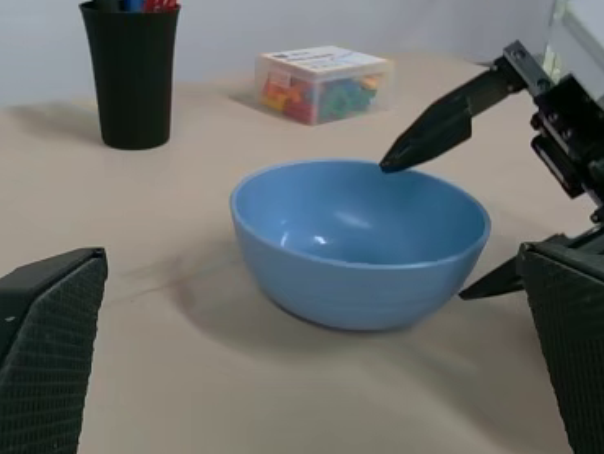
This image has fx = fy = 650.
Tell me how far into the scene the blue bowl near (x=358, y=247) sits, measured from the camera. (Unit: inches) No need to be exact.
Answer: approximately 16 inches
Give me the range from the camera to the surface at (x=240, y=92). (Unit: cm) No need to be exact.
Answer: approximately 77 centimeters
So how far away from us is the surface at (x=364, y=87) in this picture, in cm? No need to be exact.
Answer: approximately 71 centimeters
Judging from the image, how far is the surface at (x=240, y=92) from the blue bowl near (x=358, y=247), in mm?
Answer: approximately 431 millimeters
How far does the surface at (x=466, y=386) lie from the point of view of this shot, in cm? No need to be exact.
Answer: approximately 30 centimeters
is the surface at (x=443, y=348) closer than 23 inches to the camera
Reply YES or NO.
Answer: YES
